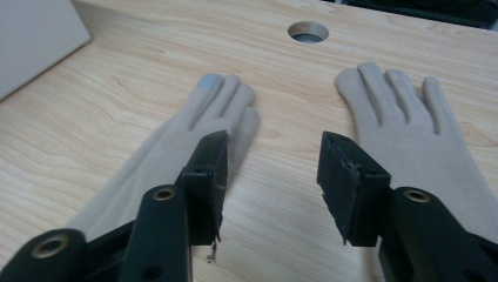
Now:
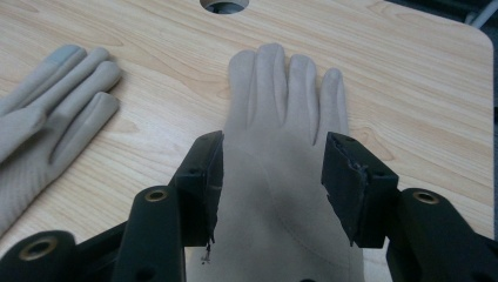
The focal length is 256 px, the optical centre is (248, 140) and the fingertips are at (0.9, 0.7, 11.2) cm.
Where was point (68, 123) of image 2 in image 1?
[235, 131]
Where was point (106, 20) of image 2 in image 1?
[220, 54]
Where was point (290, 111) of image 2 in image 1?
[410, 110]
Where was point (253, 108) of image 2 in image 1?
[375, 111]
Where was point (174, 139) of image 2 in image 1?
[312, 140]
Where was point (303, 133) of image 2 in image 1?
[427, 126]
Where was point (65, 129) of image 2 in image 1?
[233, 136]
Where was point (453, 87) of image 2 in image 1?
out of view
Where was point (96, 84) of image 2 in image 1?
[245, 100]
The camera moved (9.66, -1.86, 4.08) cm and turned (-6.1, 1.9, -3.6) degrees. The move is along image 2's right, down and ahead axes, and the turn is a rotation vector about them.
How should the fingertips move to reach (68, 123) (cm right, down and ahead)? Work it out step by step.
Match in image 1: (235, 131)
Lens distortion: small
Corrected for the turn = (235, 131) rotated by (6.1, -1.9, 3.6) degrees = (228, 102)
Parallax in x = 228 - 68 = 160 px
Pixels from centre = 228 - 248 = -20 px
Depth = (focal length · move right - pixels from centre · move ahead) / parallax = (256 · 9.66 - (-20) · 4.08) / 160 = (2472.96 - (-81.6)) / 160 = 2554.56 / 160 = 16.0 cm
Right of the camera = (x - centre x) · depth / focal length = (68 - 248) · 16.0 / 256 = -11.2 cm
Down from the camera = (y - centre y) · depth / focal length = (123 - 140) · 16.0 / 256 = -1.1 cm
From the fingertips = (right, down, depth) - fingertips = (-11.2, -1.1, 16.0) - (0.9, 0.7, 11.2) = (-12.1, -1.8, 4.8) cm
Would closing now pinch that exact spot? no
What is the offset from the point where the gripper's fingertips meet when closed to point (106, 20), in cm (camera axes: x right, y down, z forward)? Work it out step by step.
Match in image 1: (220, 54)
Lens distortion: small
Corrected for the turn = (220, 54) rotated by (6.1, -1.9, 3.6) degrees = (217, 20)
Parallax in x = 217 - 106 = 111 px
Pixels from centre = 217 - 248 = -31 px
Depth = (focal length · move right - pixels from centre · move ahead) / parallax = (256 · 9.66 - (-31) · 4.08) / 111 = (2472.96 - (-126.48)) / 111 = 2599.44 / 111 = 23.4 cm
Right of the camera ≈ -13.1 cm
Down from the camera ≈ -11.1 cm
From the fingertips = (right, down, depth) - fingertips = (-13.1, -11.1, 23.4) - (0.9, 0.7, 11.2) = (-14.0, -11.8, 12.2) cm
Would closing now pinch that exact spot? no
